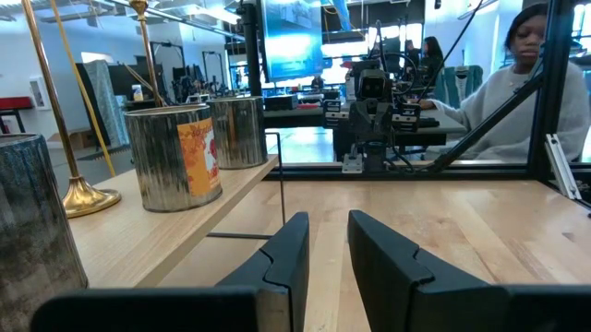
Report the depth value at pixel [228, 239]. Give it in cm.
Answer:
51.9
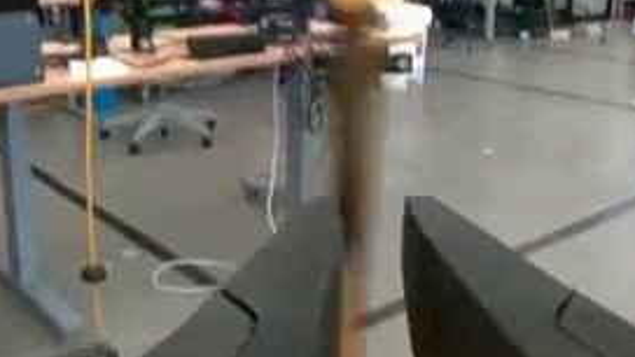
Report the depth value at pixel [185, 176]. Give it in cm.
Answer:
361.3
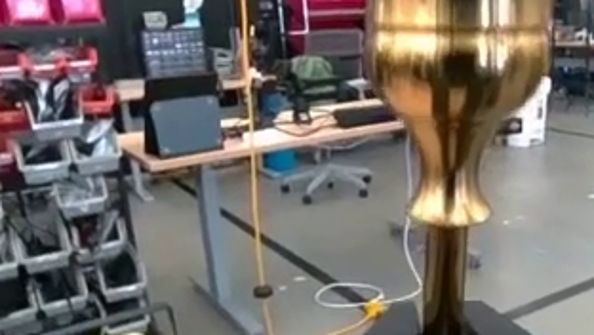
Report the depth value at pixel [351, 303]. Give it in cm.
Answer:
267.8
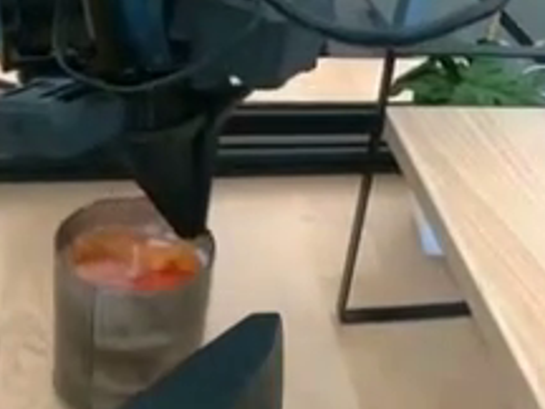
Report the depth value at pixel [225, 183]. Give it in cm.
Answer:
59.5
